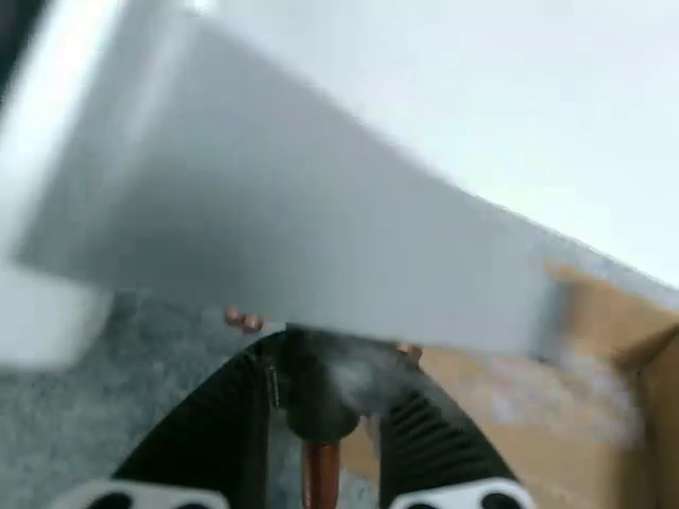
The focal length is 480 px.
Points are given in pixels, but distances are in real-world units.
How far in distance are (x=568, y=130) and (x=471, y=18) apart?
125 millimetres

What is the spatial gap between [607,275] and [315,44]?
35.5 centimetres

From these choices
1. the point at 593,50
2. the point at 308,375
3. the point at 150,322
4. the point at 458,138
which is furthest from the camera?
the point at 458,138

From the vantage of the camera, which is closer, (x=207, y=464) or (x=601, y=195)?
(x=207, y=464)

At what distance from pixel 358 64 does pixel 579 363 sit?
0.343 m

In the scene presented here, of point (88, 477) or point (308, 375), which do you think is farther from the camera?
point (88, 477)

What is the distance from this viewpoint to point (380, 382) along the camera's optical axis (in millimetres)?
104

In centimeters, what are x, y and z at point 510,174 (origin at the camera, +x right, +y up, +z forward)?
(14.6, 7.4, 44.2)

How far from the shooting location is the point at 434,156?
1.559 feet

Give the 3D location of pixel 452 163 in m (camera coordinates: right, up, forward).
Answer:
(0.098, 0.089, 0.468)

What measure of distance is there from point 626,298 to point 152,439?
11.30 inches

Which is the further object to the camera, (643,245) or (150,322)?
(643,245)

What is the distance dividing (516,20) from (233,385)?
39.5 cm

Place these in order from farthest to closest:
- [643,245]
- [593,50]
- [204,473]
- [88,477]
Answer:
[643,245] → [593,50] → [88,477] → [204,473]

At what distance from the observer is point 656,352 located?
27.8 centimetres

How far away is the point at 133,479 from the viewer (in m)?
0.074

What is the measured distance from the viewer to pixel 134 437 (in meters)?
0.191

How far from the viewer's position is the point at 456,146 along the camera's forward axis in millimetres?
459

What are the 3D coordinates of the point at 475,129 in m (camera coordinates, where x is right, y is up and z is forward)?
(0.114, 0.116, 0.443)

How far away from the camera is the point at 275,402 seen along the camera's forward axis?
109 mm

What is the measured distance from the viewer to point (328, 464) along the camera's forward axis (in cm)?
11.5

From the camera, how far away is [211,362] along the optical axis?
230mm

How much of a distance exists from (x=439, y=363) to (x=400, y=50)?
31.2 cm
